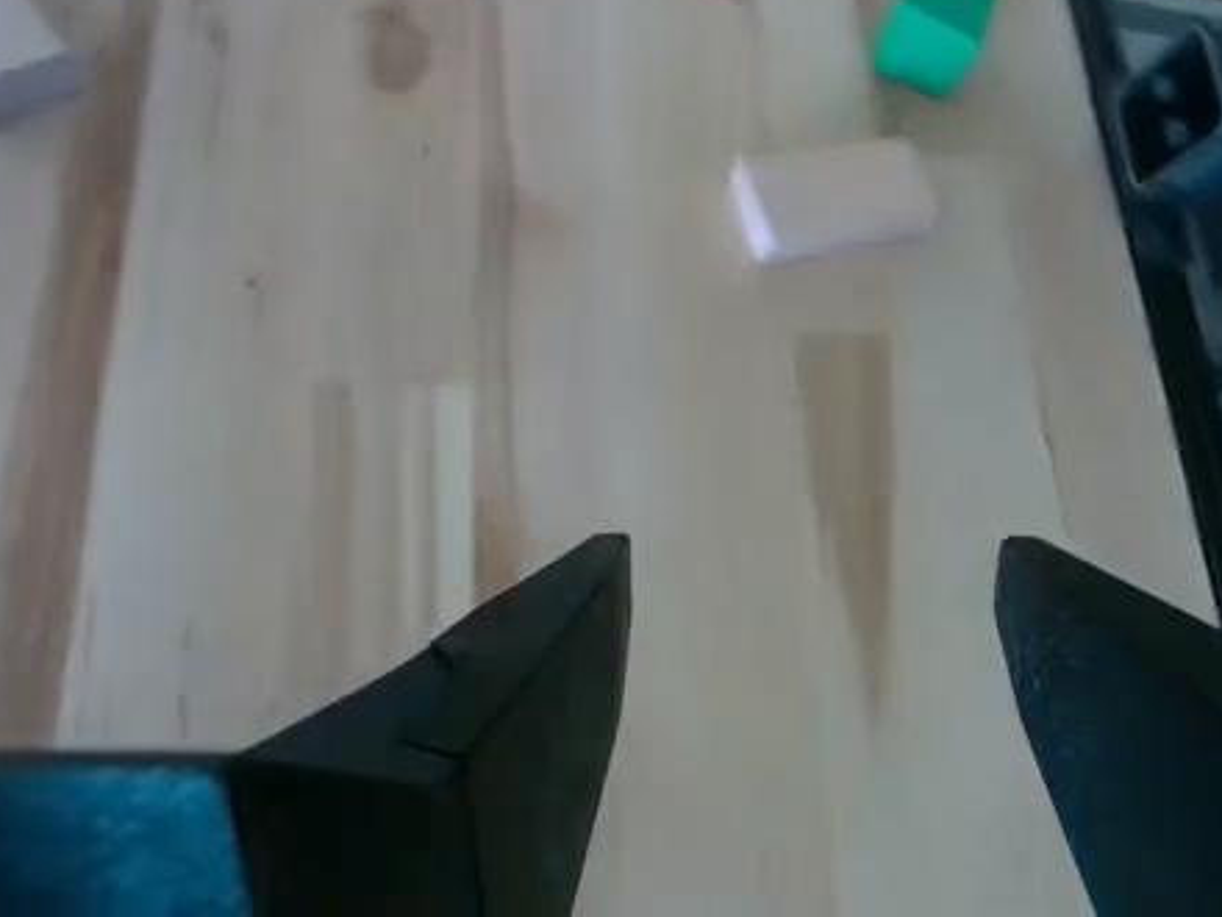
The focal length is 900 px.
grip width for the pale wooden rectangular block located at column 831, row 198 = 34 millimetres
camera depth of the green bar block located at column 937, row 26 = 297 millimetres
